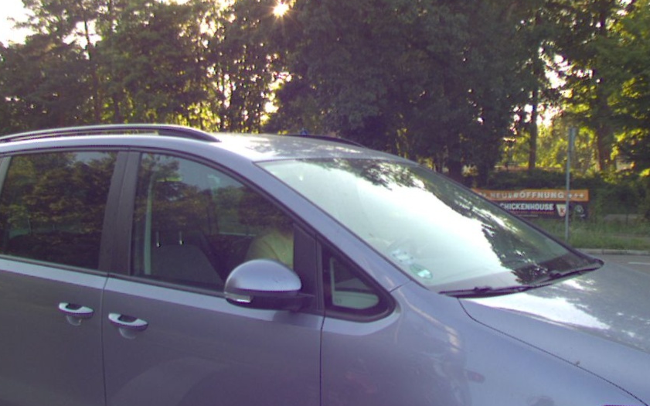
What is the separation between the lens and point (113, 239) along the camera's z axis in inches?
143

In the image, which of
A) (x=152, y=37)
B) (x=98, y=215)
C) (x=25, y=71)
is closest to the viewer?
(x=98, y=215)

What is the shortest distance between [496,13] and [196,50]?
3154 cm

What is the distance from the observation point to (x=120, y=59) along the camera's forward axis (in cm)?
5118

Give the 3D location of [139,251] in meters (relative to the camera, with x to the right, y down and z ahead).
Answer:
(-0.93, 0.24, 3.81)

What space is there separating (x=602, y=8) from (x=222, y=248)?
45836mm

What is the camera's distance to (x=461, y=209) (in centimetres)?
395

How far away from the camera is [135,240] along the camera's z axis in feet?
12.6

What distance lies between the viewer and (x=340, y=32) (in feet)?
84.8

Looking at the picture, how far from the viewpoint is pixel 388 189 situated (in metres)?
3.90

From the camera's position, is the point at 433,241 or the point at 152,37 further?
the point at 152,37

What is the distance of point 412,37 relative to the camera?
26382 millimetres

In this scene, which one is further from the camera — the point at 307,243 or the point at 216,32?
the point at 216,32

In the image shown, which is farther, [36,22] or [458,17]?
[36,22]

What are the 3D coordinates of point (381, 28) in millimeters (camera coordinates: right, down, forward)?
(1838, -5490, 24963)

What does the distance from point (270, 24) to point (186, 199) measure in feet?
75.1

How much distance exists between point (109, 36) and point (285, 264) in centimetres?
5010

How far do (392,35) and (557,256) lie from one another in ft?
71.6

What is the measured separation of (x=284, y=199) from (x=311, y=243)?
157 cm

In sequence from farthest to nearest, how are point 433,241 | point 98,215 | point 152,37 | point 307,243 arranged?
point 152,37 → point 307,243 → point 433,241 → point 98,215

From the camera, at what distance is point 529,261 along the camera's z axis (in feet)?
10.5

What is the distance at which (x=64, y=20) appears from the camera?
175 ft

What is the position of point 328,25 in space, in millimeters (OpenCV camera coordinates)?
(110, -5301, 23561)
